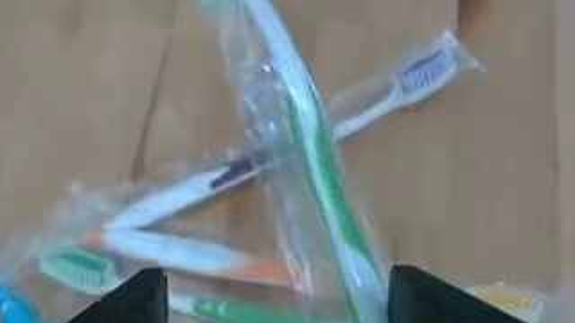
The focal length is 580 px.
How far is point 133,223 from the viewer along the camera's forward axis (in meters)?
0.24

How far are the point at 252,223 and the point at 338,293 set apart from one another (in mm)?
47

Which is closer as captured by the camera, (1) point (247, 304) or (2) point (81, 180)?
(1) point (247, 304)

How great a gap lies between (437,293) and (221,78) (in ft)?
0.67

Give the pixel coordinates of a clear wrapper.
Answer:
(302,162)

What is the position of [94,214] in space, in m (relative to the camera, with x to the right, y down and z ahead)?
(-0.085, 0.023, 0.248)

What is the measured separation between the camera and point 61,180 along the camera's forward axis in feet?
0.84

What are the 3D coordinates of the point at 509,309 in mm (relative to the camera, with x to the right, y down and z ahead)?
(83, 57, 229)

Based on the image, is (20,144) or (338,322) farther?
(20,144)

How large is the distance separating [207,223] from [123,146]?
5.7cm

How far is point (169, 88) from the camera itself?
0.28 meters

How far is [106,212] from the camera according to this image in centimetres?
24.8

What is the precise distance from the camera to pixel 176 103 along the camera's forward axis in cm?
27.6

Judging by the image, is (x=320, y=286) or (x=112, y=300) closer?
(x=112, y=300)

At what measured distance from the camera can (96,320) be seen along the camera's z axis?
0.257ft

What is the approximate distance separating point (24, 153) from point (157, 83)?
71mm

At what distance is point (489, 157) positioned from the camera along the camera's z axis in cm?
27.1

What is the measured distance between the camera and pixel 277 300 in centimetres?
23.2
